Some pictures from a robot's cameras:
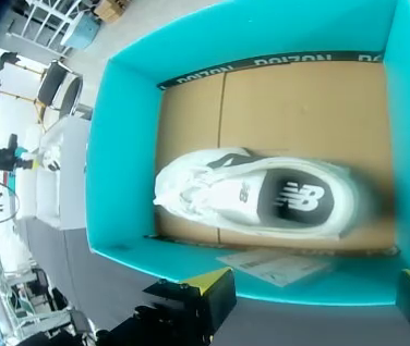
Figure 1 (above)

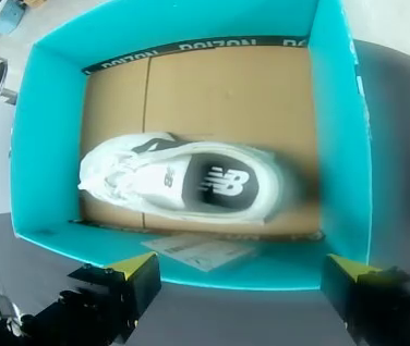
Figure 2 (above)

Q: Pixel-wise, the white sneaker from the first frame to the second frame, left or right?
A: left
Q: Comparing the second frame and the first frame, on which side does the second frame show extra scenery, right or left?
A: right
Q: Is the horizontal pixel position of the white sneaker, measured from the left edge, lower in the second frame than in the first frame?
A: yes
